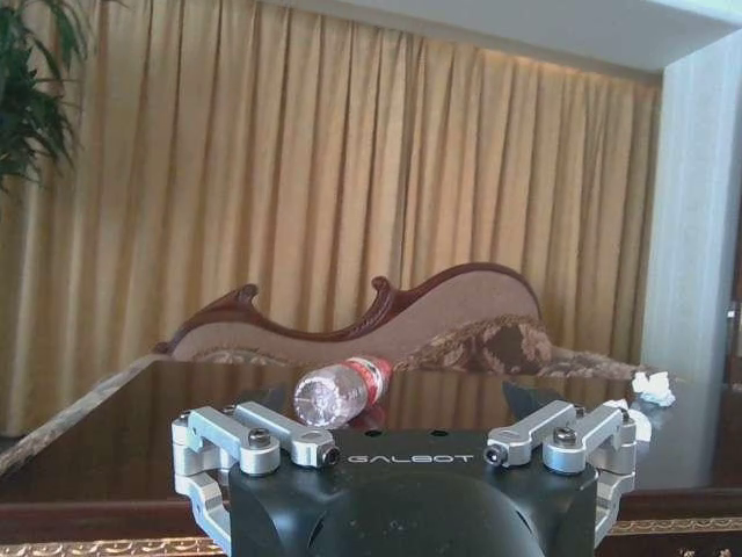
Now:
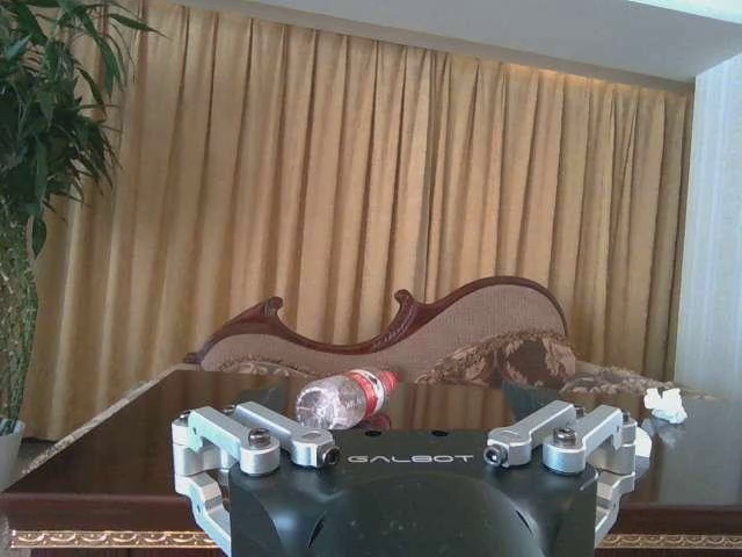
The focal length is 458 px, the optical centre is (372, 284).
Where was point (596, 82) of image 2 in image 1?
[569, 71]
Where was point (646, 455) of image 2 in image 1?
[646, 439]
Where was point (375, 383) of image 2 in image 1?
[374, 372]
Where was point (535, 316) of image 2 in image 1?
[511, 302]
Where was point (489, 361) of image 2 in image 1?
[467, 347]
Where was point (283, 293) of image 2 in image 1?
[256, 280]
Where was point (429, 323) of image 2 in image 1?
[406, 310]
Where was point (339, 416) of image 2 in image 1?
[341, 407]
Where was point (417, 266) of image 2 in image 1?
[393, 253]
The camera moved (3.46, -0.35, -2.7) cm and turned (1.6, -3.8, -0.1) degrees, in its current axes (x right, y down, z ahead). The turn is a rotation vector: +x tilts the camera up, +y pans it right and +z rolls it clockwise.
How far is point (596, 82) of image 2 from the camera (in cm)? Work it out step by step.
Match in image 1: (569, 71)
Lens distortion: small
Corrected for the turn = (569, 71) rotated by (-1.6, 3.8, 0.1) degrees = (604, 80)
Shift in x = 604 − 596 = 8 px, too small to triangulate
Depth by eye ≈ 280.3 cm
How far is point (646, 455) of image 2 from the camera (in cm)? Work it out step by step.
Match in image 1: (646, 439)
Lens distortion: small
Corrected for the turn = (646, 439) rotated by (-1.6, 3.8, 0.1) degrees = (692, 461)
Shift in x = 692 − 646 = 46 px
Pixels from centre = 692 − 372 = 320 px
Depth = (focal length × move right − pixels from centre × move ahead) / shift = (458 × 3.46 − 320 × (-2.7)) / 46 = (1584.68 − (-864)) / 46 = 2448.68 / 46 = 53.2 cm
